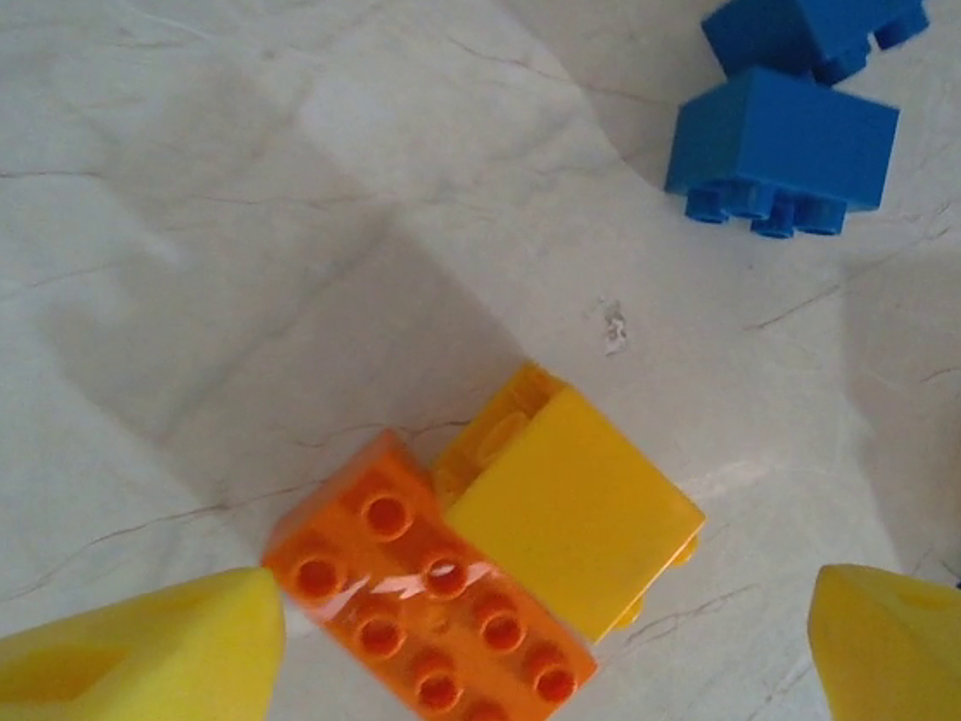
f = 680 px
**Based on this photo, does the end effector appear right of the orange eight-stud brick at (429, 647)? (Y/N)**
Y

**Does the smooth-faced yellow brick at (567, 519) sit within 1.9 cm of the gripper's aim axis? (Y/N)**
Y

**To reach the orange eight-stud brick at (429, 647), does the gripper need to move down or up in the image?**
Down

